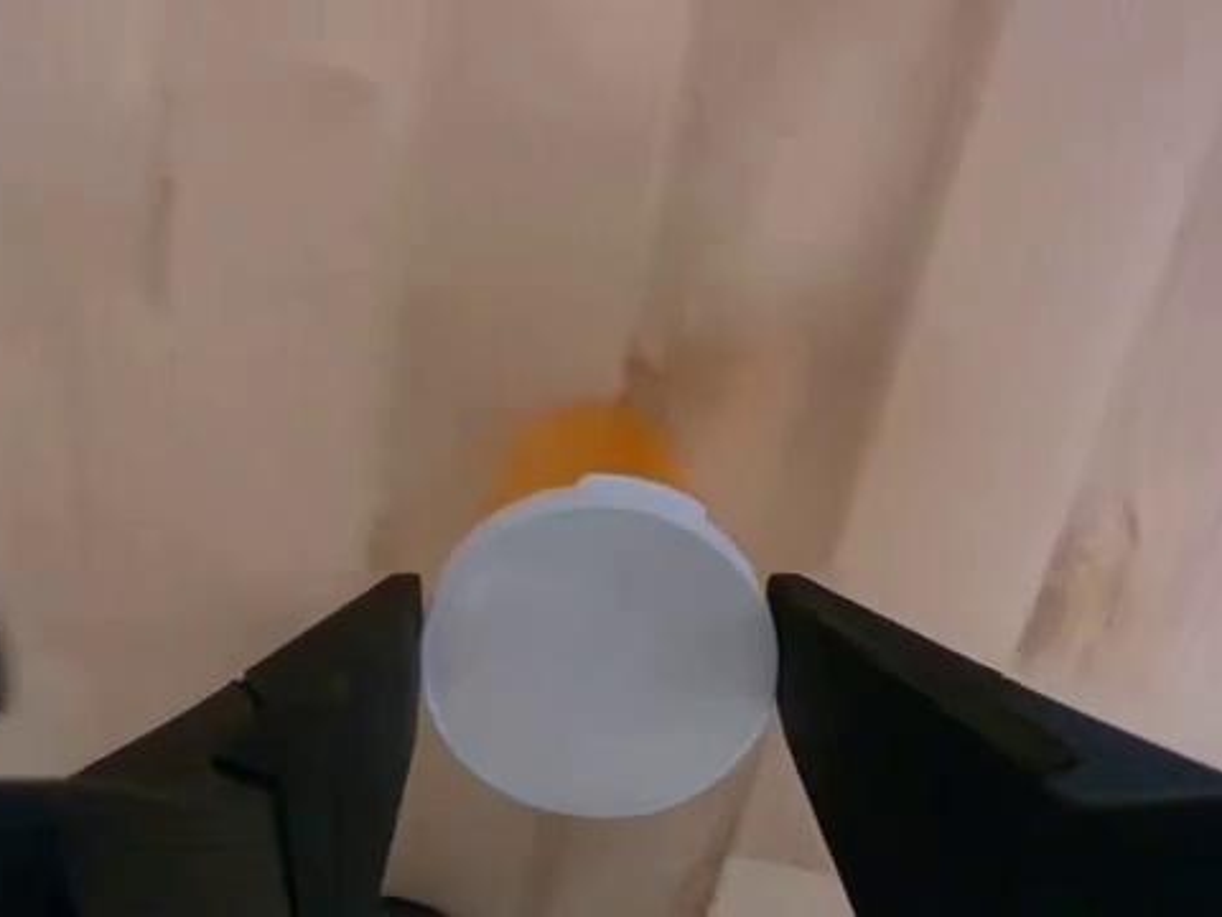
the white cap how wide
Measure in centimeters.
4.3
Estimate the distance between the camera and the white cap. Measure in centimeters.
9.9
